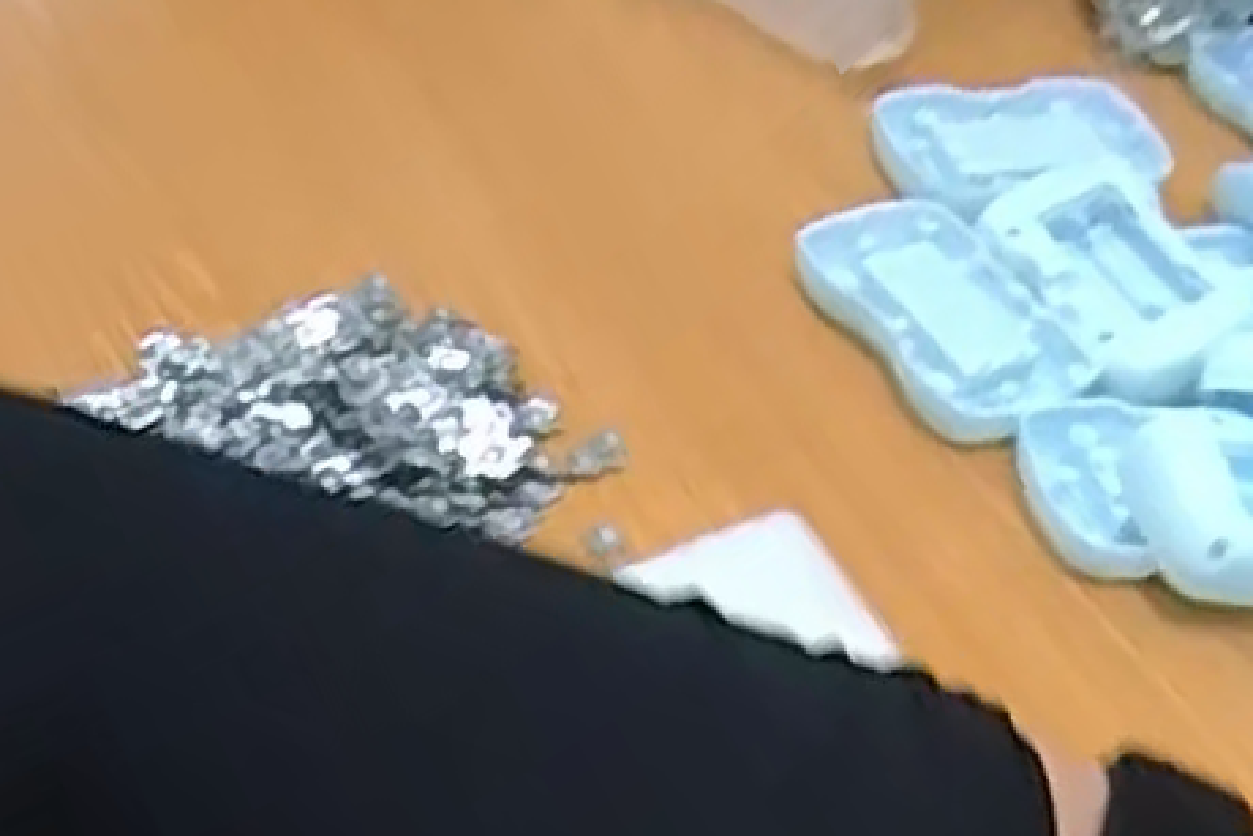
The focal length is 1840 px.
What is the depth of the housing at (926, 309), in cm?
54.1
